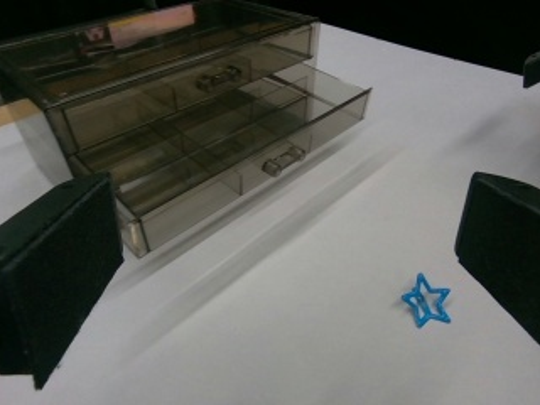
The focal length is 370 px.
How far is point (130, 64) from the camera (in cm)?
32.0
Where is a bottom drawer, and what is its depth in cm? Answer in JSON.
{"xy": [184, 164], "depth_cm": 29.3}
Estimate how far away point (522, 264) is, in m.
0.08
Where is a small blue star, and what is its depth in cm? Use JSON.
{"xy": [414, 297], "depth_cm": 22.8}
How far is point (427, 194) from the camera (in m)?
0.31
